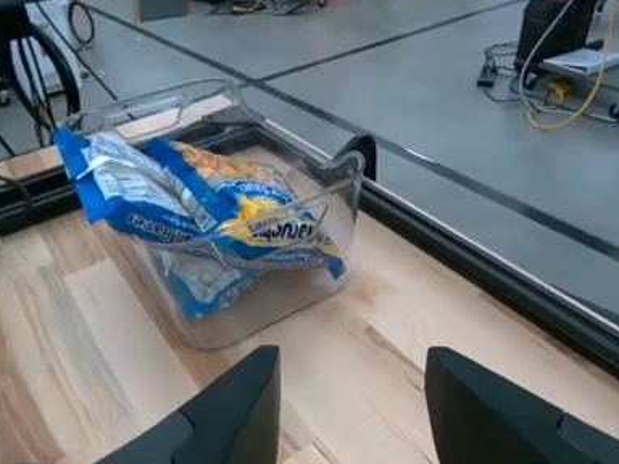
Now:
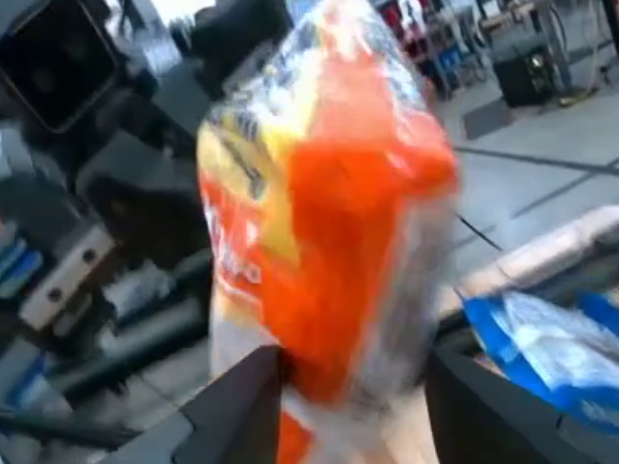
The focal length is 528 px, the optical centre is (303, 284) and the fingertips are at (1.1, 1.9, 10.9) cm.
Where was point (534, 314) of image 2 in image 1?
[113, 149]
